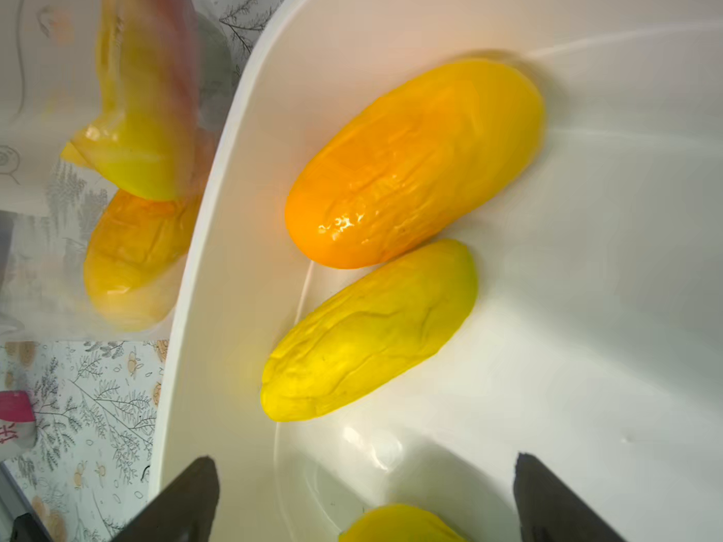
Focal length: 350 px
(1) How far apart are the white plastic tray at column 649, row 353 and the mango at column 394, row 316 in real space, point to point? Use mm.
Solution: The distance of the white plastic tray at column 649, row 353 from the mango at column 394, row 316 is about 104 millimeters.
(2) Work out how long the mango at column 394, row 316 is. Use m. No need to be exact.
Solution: In the real world, the longest dimension of the mango at column 394, row 316 is about 0.12 meters.
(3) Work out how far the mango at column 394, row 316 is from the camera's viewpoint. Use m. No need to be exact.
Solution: From the viewpoint of this photo, the mango at column 394, row 316 is 0.15 meters away.
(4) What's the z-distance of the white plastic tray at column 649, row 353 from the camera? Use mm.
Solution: The white plastic tray at column 649, row 353 is at a depth of 141 millimeters.
